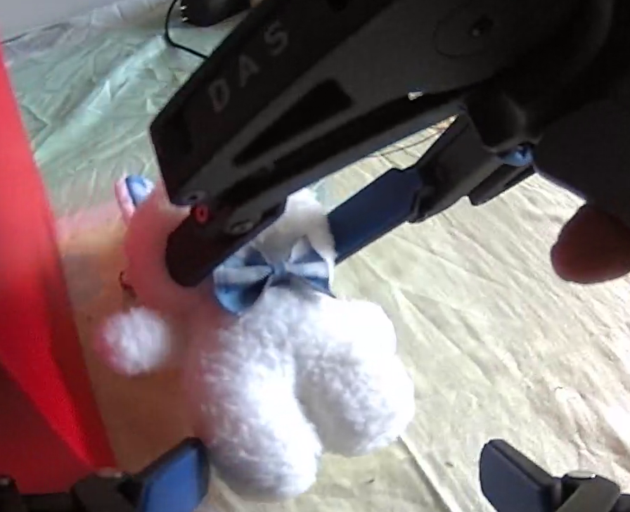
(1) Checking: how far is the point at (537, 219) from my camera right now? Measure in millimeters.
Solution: 270mm
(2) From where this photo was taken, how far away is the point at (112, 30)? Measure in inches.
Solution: 18.1in
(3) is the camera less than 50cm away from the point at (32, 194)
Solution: yes
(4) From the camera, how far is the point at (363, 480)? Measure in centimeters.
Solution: 17.2cm
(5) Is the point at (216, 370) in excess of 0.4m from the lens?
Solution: no
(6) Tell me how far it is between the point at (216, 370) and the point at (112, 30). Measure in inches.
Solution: 17.4in
